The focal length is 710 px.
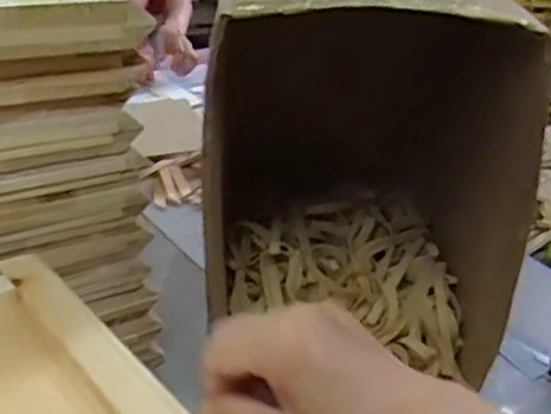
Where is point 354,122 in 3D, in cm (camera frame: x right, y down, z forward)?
(7.6, -8.0, 67.5)

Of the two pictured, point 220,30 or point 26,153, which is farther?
point 26,153

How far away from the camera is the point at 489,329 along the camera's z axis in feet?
2.20

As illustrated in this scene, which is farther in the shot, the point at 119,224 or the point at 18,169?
the point at 119,224

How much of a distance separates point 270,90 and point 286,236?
19.9 centimetres

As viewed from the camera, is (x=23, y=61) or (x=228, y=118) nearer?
(x=23, y=61)

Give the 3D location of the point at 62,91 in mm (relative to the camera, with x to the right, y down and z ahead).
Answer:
(-162, -87, 561)

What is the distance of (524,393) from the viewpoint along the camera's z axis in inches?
28.29

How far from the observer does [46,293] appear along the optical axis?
49.9 centimetres

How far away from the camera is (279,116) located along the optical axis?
2.178 feet

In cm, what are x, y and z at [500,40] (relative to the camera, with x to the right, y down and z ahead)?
(17.1, -12.6, 53.2)

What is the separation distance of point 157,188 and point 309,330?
735mm

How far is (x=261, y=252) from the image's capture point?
2.388ft

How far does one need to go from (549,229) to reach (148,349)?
1.971 feet

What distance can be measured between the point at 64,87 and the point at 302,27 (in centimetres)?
18.7

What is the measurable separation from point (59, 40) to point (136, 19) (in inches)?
2.37

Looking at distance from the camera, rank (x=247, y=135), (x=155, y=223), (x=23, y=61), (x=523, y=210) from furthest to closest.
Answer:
1. (x=155, y=223)
2. (x=247, y=135)
3. (x=523, y=210)
4. (x=23, y=61)

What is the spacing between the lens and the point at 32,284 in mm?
511

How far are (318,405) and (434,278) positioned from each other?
39.9 centimetres

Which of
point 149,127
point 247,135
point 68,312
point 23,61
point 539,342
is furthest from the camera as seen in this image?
point 149,127

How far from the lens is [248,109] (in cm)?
65.2

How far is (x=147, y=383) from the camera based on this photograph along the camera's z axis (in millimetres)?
396

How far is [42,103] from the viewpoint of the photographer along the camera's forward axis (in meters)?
0.56
